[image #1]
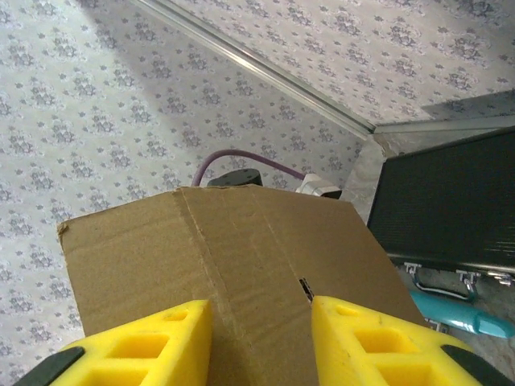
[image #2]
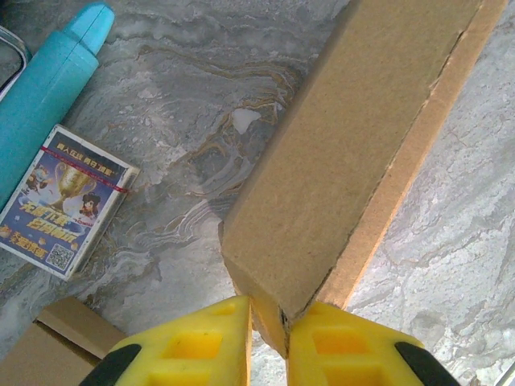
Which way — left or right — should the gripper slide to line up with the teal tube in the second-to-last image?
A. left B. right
B
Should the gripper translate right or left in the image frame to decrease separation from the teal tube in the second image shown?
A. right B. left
B
